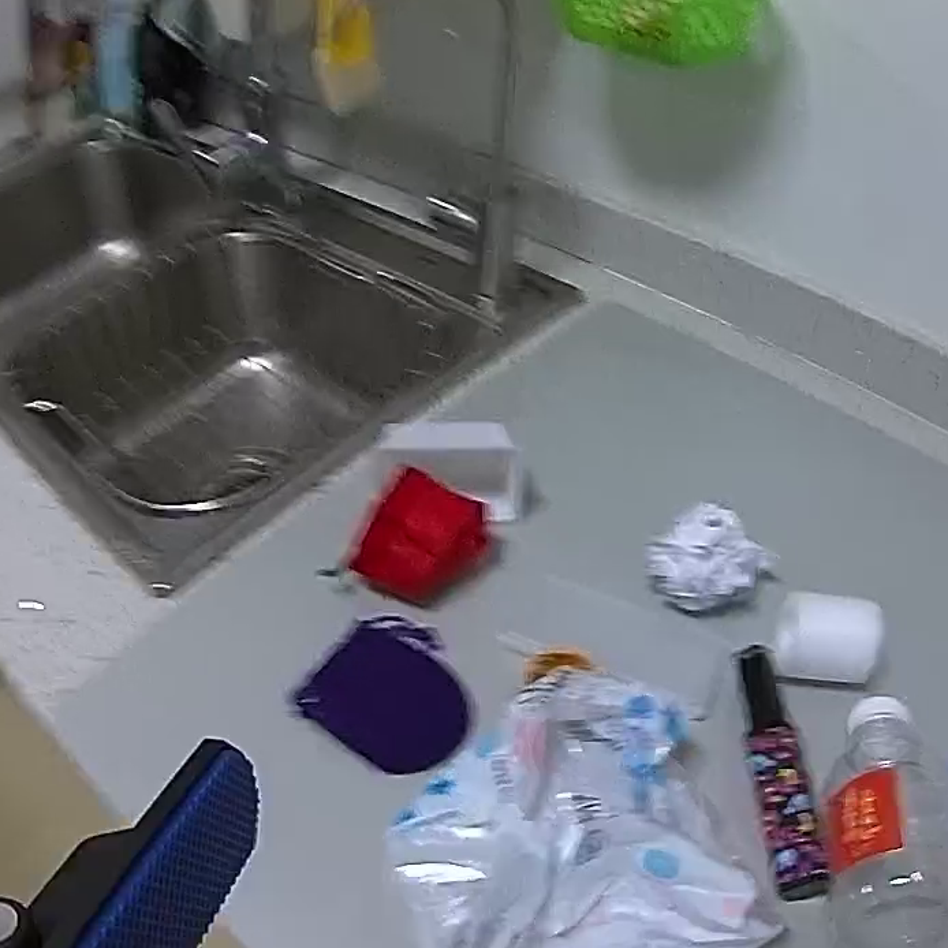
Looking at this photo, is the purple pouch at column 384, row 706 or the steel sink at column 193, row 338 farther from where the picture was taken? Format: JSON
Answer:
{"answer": "steel sink"}
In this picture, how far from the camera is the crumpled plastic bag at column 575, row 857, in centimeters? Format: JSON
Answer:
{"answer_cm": 30.2}
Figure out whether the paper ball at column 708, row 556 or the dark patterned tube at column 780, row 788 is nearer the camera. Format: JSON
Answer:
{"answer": "dark patterned tube"}
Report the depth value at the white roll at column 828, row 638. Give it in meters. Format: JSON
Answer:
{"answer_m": 0.396}
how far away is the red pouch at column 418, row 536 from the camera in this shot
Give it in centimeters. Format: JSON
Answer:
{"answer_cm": 40.5}
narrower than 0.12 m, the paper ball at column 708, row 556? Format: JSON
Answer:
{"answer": true}
